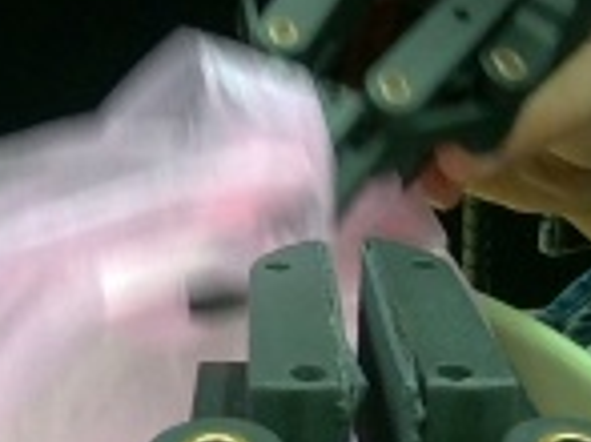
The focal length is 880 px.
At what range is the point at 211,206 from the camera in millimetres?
134

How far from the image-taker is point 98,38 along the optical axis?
3.636ft

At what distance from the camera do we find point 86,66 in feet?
3.697

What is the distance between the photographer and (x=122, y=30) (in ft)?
3.609

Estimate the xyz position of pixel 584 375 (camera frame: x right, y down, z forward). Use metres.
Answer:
(0.066, 0.036, 0.199)

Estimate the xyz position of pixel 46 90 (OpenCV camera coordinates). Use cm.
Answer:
(-32.5, -16.8, 114.6)

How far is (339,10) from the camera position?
0.186m

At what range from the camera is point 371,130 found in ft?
0.543

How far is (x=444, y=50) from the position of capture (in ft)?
0.564

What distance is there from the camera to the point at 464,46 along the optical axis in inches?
6.76

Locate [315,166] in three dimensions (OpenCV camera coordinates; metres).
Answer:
(0.003, -0.009, 0.153)

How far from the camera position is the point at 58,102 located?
1.154 meters
